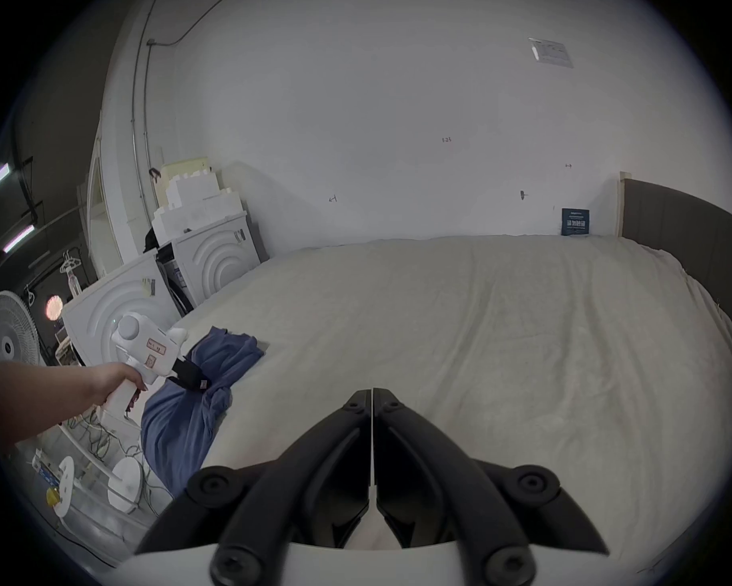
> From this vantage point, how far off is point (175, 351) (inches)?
~11.7 inches
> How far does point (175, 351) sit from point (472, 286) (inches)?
~25.6 inches
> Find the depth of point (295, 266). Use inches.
~39.7 inches
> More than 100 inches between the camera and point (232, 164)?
no
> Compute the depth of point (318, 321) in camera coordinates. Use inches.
~21.2 inches
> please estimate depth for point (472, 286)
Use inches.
~20.8 inches
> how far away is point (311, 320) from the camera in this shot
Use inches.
~21.6 inches
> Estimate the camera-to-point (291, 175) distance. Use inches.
~47.4 inches
